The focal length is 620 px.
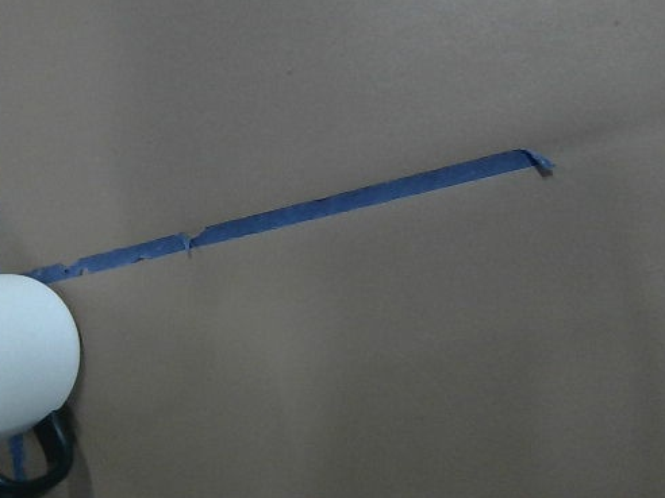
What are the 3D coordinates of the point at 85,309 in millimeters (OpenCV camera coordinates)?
(-138, 34, 350)

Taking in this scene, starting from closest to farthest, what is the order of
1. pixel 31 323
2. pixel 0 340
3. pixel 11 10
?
pixel 0 340 → pixel 31 323 → pixel 11 10

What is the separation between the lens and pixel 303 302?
32.2cm

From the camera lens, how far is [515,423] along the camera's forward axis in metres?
0.298

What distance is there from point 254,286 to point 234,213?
0.040 m

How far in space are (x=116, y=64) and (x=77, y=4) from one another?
0.046 m

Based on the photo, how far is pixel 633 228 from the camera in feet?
0.947

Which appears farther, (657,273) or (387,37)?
(387,37)

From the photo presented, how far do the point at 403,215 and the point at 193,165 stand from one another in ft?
0.384

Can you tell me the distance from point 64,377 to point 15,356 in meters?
0.043

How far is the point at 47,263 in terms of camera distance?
0.356 m

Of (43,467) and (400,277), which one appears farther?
(43,467)

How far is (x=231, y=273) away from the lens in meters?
0.331

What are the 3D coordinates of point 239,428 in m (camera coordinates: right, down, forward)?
(-0.048, 0.094, 0.328)

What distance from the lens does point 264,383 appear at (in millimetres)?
326

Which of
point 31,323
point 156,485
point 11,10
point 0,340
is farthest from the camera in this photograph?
point 11,10

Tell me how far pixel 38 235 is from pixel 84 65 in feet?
0.333

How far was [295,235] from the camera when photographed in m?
0.324

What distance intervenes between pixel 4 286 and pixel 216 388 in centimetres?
12.0

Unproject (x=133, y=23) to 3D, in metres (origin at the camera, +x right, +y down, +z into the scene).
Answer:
(-0.113, -0.128, 0.349)

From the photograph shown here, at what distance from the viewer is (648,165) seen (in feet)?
0.944

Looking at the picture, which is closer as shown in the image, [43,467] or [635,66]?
[635,66]

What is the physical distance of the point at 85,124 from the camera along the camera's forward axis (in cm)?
35.3
